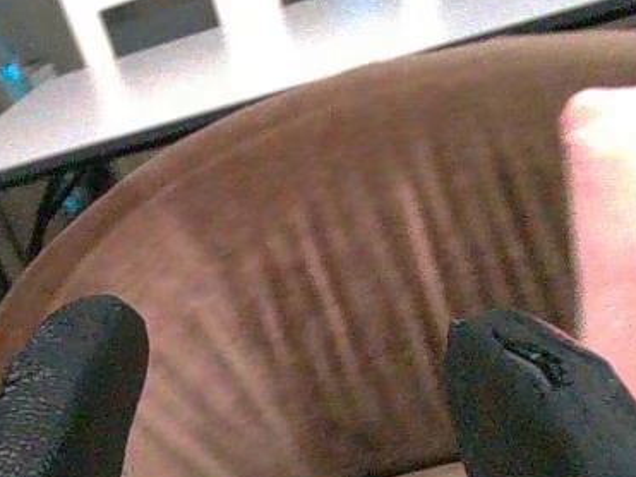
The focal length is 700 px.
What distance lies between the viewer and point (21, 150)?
895mm

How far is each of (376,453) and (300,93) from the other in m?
0.369

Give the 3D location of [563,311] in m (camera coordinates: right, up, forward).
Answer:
(0.221, -0.067, 0.663)

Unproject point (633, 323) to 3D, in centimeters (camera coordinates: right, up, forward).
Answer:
(20.8, -5.7, 49.0)

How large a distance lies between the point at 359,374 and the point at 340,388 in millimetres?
22

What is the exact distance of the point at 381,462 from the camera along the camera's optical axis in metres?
0.695

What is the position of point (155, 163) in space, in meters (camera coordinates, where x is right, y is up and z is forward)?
(-0.164, 0.075, 0.703)

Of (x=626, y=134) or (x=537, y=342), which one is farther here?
(x=626, y=134)

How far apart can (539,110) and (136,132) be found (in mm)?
437

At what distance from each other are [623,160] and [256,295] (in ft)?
1.037

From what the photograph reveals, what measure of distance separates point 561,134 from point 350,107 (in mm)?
191

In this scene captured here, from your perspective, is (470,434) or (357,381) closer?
(470,434)

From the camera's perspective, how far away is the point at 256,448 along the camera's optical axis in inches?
25.28

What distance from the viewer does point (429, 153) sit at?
67.3 cm

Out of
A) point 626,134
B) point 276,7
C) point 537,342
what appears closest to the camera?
point 537,342

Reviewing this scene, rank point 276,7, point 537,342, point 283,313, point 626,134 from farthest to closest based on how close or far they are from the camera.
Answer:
point 276,7, point 283,313, point 626,134, point 537,342

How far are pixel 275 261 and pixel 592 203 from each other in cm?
27.1

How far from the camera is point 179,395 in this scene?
600 mm

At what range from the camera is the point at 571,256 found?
0.658 m

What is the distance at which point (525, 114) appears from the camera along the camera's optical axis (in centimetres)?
66.8

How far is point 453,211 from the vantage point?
0.666 meters

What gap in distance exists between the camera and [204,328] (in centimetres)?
62.7

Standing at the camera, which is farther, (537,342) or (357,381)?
(357,381)
